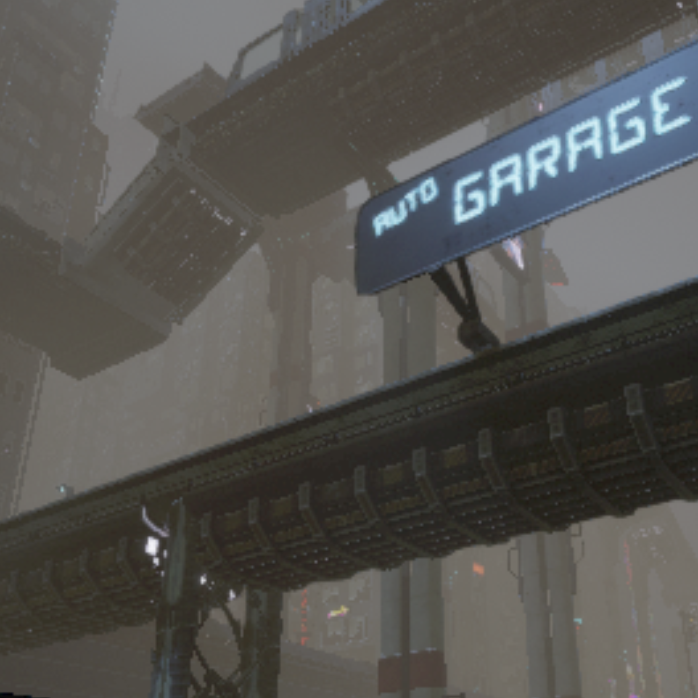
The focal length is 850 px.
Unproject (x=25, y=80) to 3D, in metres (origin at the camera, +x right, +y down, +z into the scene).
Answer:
(-17.43, -14.32, 51.73)

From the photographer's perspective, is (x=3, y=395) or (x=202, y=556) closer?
(x=202, y=556)

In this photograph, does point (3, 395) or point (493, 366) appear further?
point (3, 395)

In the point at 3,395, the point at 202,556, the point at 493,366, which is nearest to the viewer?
the point at 493,366

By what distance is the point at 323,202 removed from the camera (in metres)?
53.3

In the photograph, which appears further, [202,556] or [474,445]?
[202,556]

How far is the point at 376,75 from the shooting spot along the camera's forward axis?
30457 mm

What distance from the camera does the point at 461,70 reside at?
29.1 m

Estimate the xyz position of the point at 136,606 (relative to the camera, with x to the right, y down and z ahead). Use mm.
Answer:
(-5041, 6328, 20505)

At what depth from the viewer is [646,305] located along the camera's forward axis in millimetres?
12696

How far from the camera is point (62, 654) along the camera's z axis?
97.2 feet

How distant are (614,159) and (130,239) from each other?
26849 mm

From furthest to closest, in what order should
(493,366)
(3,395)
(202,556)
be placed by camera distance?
(3,395) > (202,556) > (493,366)

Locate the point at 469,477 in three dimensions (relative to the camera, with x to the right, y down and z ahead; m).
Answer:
(2.17, 2.30, 14.53)

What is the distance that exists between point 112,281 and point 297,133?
1025 centimetres

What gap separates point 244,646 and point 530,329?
2568 centimetres

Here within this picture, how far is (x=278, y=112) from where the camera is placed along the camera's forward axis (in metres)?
32.8

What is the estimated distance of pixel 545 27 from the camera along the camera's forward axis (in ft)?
90.8

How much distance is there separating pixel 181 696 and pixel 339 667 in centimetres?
2657

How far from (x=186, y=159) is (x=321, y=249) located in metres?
23.5

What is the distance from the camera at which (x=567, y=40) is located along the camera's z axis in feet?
91.6

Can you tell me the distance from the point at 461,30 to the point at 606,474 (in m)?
19.4

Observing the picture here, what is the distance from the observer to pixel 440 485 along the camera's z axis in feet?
48.7
